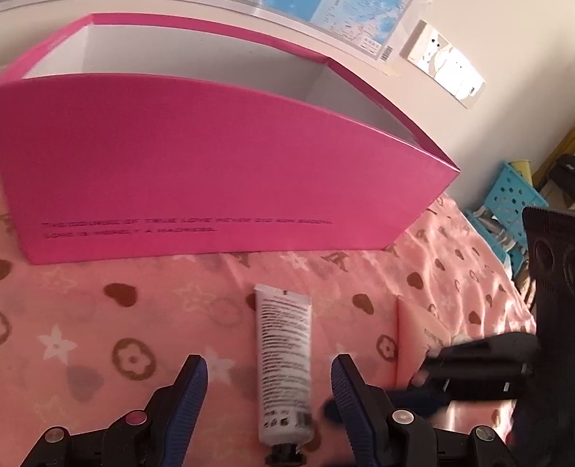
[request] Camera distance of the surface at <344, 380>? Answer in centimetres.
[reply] About 10cm
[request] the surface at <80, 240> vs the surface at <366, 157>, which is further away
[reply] The surface at <366, 157>
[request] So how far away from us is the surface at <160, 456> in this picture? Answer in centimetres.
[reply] About 5cm
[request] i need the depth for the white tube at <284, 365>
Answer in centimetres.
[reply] About 13cm
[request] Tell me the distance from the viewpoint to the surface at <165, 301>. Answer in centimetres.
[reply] About 14cm
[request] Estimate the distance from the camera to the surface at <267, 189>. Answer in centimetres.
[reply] About 15cm
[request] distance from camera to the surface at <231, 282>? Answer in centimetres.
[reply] About 17cm
